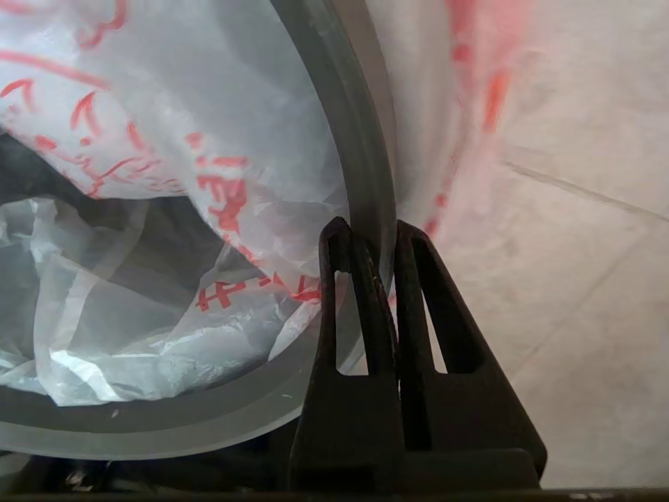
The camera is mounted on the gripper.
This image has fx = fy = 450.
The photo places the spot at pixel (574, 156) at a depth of 40 cm.
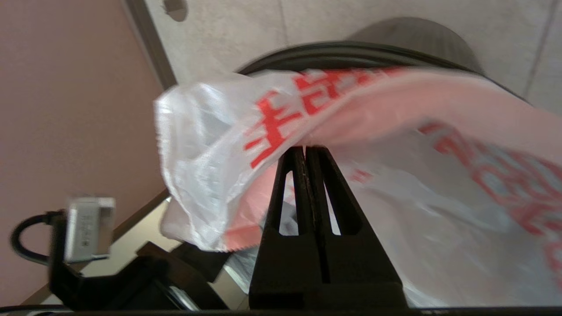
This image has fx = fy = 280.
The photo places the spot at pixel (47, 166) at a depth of 46 cm.
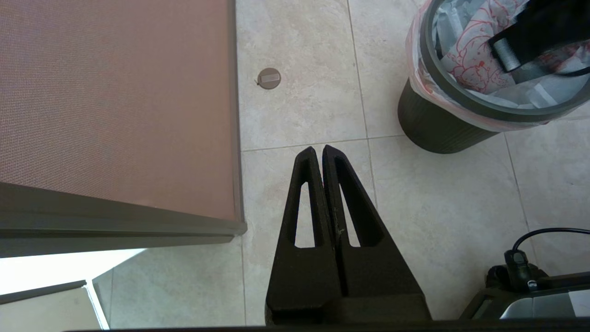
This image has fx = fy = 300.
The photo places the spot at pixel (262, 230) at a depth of 69 cm.
